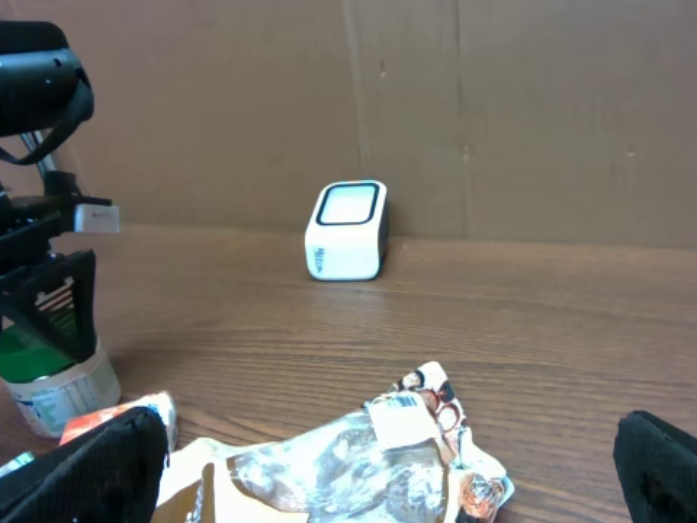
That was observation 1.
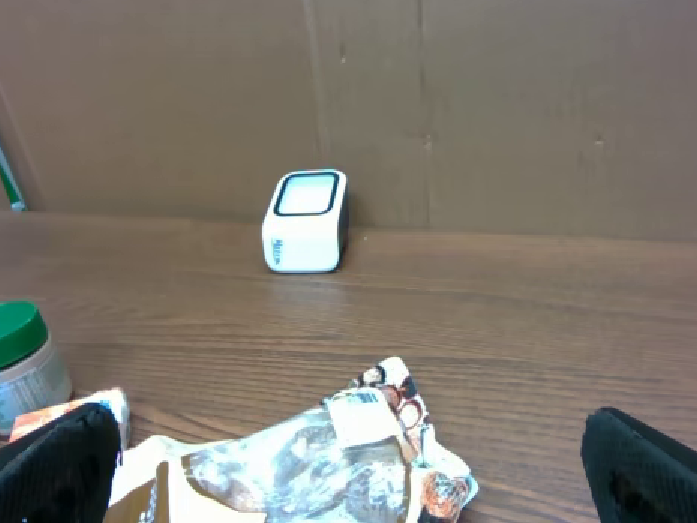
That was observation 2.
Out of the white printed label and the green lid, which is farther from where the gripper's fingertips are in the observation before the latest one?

the green lid

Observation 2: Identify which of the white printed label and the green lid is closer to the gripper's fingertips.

the white printed label

